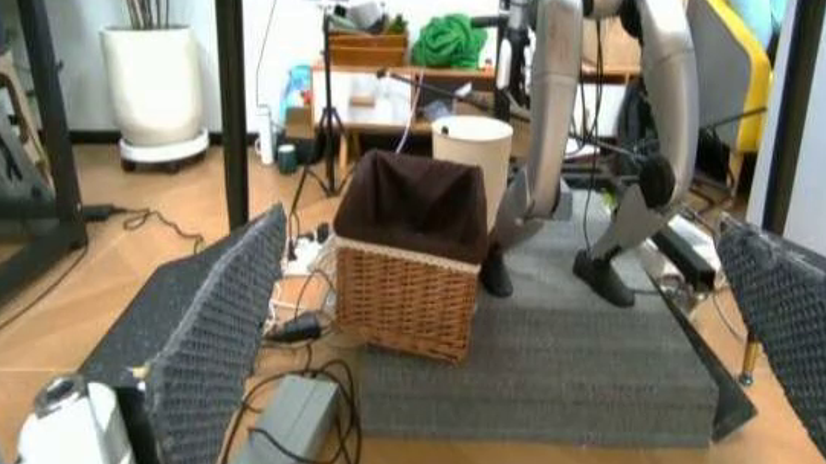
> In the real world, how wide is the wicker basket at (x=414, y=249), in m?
0.305
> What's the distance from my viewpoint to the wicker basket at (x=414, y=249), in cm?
101.3
